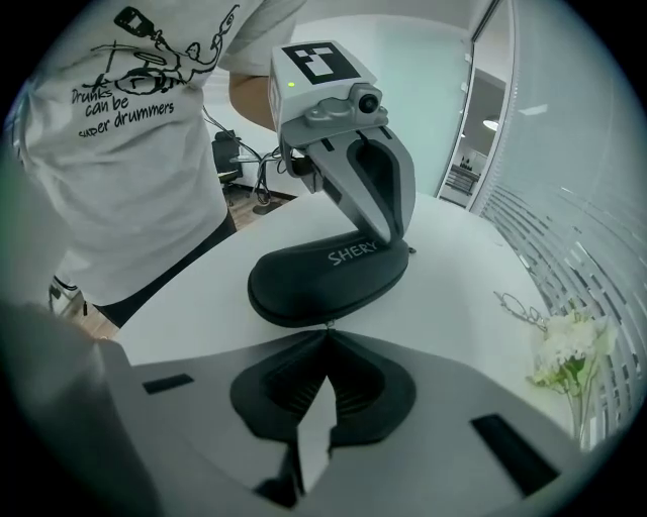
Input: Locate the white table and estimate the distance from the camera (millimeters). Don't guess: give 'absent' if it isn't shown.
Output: (455, 264), 220 millimetres
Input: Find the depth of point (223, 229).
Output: 331 millimetres
